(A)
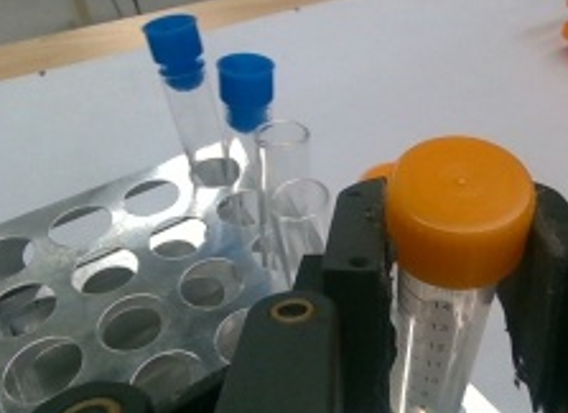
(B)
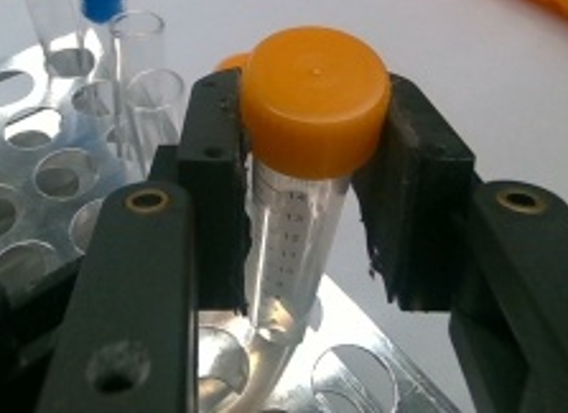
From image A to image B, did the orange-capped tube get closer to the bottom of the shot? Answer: no
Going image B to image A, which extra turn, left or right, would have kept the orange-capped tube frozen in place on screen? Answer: right
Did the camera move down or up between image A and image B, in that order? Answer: down
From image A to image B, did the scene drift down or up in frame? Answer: up
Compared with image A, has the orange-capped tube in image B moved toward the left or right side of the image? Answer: left
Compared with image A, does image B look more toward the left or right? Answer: right
